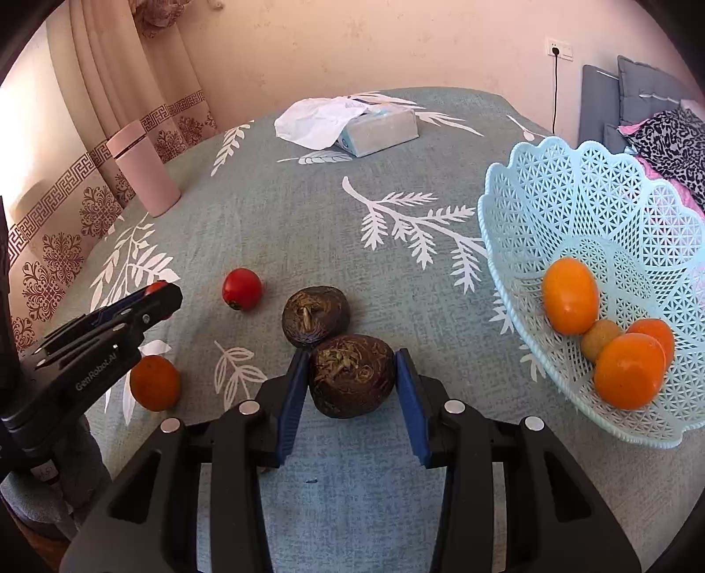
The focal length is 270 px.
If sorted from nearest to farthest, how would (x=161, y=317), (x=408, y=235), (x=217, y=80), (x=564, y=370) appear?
(x=564, y=370), (x=161, y=317), (x=408, y=235), (x=217, y=80)

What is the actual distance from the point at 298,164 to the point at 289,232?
0.13 meters

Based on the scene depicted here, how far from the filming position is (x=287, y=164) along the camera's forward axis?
0.31 m

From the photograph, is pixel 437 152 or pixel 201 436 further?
pixel 437 152

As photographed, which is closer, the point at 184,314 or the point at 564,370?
the point at 564,370

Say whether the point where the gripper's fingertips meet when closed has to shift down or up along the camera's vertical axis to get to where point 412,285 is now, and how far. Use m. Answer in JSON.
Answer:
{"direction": "up", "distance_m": 0.039}

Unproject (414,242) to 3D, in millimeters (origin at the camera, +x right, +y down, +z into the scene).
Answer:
(47, -33, 188)

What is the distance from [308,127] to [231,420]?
0.32m

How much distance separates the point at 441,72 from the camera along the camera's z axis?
747 millimetres

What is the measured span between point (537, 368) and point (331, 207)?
0.665 ft

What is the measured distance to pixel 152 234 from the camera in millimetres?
295

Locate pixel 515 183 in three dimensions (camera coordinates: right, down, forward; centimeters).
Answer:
(11.1, -7.1, 14.6)

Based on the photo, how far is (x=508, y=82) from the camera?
28.74 inches

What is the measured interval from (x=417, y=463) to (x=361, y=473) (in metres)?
0.03

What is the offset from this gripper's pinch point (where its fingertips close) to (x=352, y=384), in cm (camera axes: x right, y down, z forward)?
(0.0, 0.2, -2.4)

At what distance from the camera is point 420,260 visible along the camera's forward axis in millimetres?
177

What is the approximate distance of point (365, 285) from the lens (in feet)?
0.57

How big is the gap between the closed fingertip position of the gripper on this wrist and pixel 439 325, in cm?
5.5

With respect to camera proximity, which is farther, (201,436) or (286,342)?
(286,342)

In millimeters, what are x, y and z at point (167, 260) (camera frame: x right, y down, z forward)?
(-201, -32, 250)

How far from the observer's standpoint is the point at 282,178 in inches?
11.29

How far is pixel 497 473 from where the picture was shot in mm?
86

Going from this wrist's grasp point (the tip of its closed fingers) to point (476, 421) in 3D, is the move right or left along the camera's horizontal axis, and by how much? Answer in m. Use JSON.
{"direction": "right", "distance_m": 0.036}

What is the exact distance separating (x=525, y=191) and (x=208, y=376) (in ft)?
0.82

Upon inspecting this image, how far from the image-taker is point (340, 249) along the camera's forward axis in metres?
0.20

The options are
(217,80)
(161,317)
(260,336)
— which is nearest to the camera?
(161,317)

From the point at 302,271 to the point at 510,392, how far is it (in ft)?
0.51
